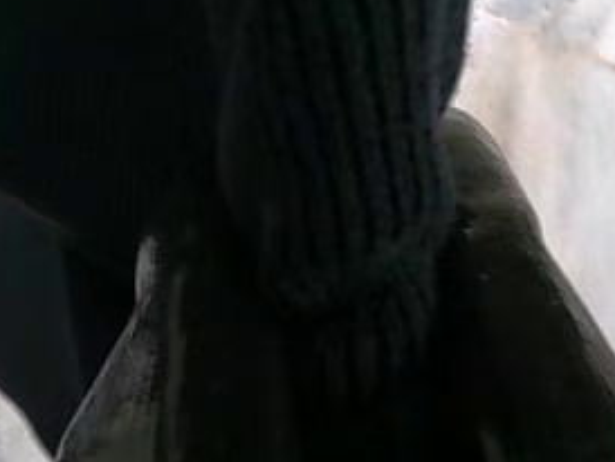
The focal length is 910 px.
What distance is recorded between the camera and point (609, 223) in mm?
993

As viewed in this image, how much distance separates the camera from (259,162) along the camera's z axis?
64 millimetres

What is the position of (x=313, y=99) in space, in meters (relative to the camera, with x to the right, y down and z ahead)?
(0.000, -0.009, 0.060)

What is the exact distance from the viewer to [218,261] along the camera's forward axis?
0.211 ft

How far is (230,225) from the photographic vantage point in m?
0.068

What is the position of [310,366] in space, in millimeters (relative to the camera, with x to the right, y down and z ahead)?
(0, 10, 67)

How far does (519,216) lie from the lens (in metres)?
0.071

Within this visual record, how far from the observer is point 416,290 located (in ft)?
0.218

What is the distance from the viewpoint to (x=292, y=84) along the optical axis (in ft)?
0.197

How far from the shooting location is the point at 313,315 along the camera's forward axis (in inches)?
2.60

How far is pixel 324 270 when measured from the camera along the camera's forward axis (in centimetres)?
6.5

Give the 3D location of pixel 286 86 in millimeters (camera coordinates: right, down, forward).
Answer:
(-1, -10, 60)
